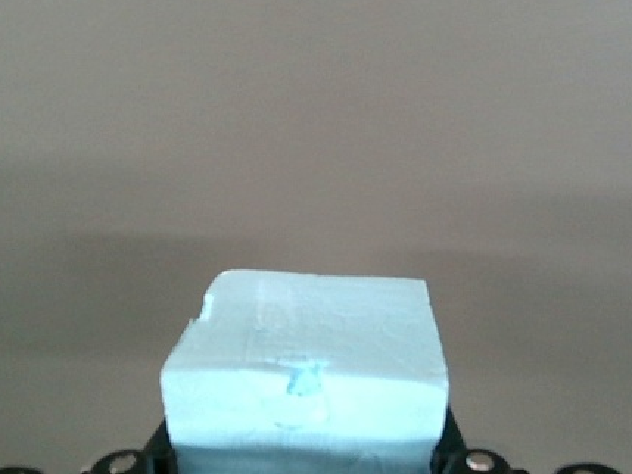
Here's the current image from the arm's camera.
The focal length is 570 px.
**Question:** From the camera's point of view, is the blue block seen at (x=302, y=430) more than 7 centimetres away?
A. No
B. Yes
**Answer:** B.

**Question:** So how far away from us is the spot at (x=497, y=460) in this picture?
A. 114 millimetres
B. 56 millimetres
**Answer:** A.

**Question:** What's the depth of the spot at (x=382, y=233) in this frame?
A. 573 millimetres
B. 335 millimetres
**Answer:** B.

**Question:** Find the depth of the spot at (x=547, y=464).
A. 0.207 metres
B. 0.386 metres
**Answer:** B.

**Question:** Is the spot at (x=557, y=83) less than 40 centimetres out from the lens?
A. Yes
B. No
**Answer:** A.

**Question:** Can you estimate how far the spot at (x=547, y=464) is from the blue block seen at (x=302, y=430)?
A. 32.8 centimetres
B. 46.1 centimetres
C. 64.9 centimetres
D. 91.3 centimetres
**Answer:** A.

